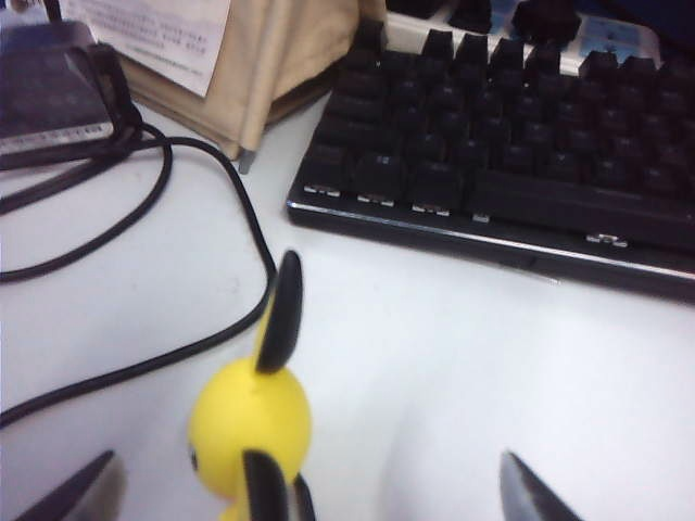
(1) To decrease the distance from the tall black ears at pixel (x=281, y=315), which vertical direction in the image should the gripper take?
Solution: up
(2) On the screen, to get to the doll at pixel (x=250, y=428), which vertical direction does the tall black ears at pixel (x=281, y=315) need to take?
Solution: down
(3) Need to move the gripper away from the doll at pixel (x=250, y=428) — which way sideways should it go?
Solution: right
